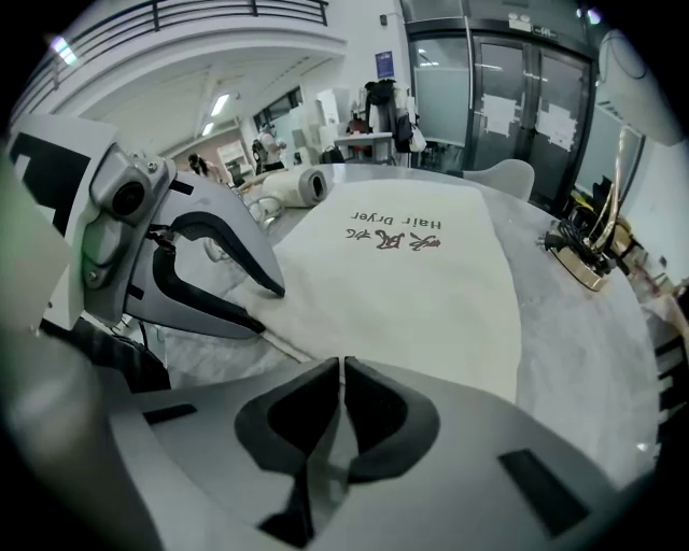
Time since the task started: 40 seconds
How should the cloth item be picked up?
Pinch it gently by an edge and lift slowly so it doesn't snag or drag other things along.
Which is nearer in depth, the dryer @ (296, 185) or point (375, 139)? Reply in plain English.
The dryer @ (296, 185) is nearer.
What is the depth value of the bag @ (420, 280)? Reply in plain English.
Its depth is about 5.3 inches.
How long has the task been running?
40 seconds
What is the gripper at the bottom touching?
Apparently the edge of the cream cloth
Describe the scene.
Robot grippers are working at a round, pale marbled table with a cream cloth bag or sheet spread on it. A white cylindrical device lies at the far side, and a metallic object with a dark cord is on the right. Behind are glass doors, a white chair and a bright indoor space with an upper-level railing.
